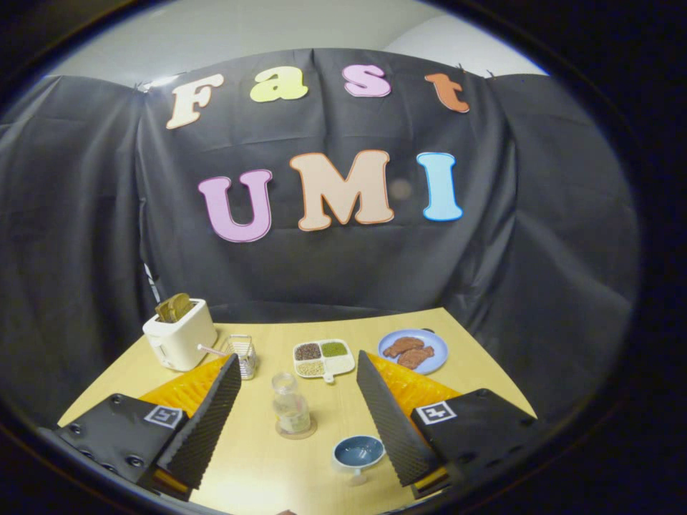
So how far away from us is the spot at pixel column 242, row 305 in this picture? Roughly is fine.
0.88 meters
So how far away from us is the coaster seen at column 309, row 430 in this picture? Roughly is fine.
0.33 meters
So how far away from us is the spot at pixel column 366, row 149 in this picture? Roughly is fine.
0.77 meters
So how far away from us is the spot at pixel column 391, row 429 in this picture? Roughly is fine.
0.07 meters
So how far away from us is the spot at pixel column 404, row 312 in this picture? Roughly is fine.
0.92 meters
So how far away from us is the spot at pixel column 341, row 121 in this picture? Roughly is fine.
0.74 meters
